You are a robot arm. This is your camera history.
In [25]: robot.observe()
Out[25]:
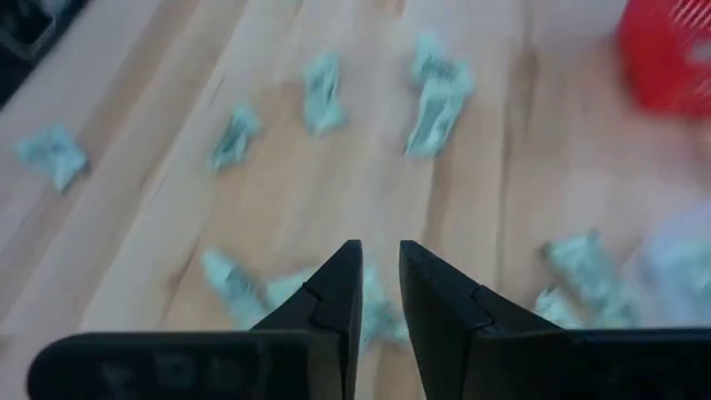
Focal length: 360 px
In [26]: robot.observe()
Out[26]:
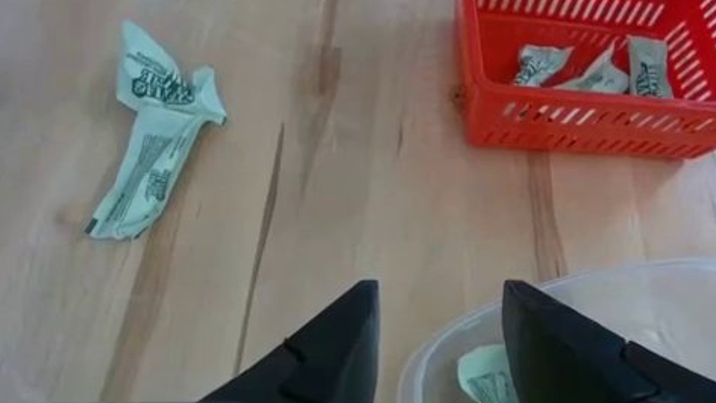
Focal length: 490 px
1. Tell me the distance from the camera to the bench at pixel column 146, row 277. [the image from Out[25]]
20.8 centimeters
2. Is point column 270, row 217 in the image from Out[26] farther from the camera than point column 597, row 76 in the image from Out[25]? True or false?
false
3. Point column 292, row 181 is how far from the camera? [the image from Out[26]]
22.3 centimeters
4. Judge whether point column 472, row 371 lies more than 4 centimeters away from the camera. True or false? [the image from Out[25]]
true
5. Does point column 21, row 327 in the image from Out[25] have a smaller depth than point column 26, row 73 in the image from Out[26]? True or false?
true
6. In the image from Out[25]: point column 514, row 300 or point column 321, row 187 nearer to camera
point column 514, row 300
